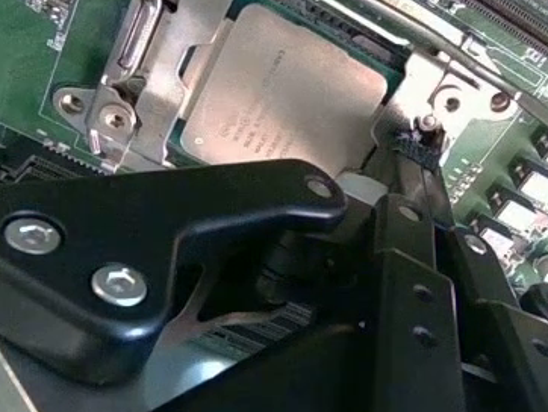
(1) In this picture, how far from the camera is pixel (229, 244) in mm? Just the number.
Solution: 100
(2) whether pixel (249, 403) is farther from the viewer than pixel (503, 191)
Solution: no
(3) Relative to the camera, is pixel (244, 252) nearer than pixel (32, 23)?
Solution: yes
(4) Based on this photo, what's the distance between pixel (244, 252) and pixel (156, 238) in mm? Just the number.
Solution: 26
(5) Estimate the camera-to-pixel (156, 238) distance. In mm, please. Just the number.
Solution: 85
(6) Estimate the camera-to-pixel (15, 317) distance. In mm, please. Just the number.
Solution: 72
